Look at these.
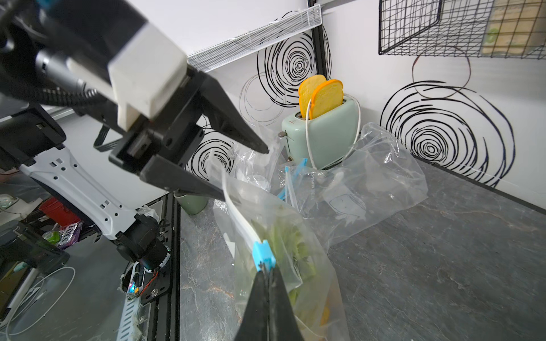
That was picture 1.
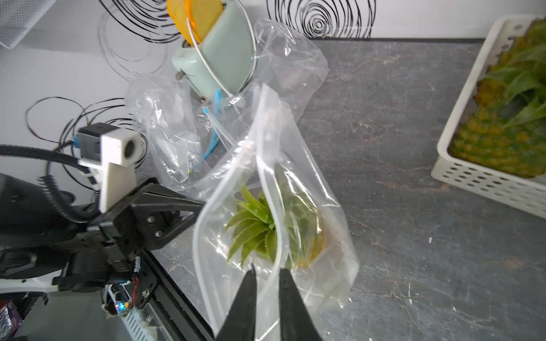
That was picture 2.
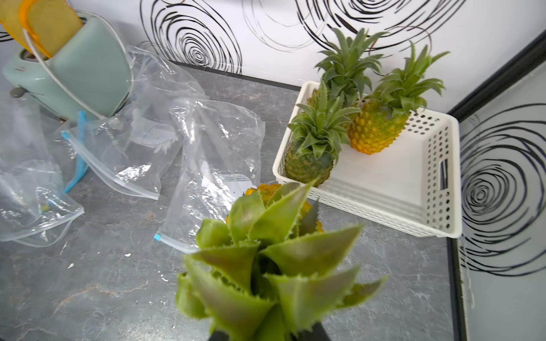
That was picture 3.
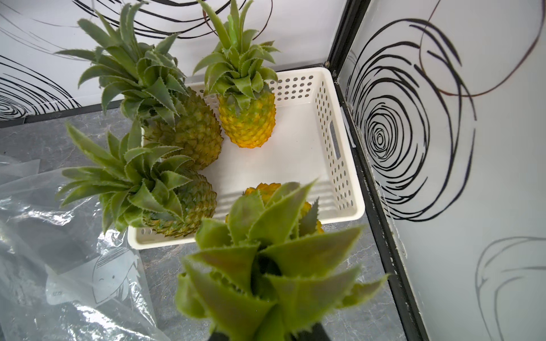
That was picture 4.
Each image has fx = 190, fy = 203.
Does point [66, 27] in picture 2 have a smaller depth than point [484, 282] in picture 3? no
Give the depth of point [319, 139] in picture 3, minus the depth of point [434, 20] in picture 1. -8.4 centimetres
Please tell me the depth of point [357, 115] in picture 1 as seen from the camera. 57.2 centimetres
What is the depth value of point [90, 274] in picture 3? 38.9 centimetres
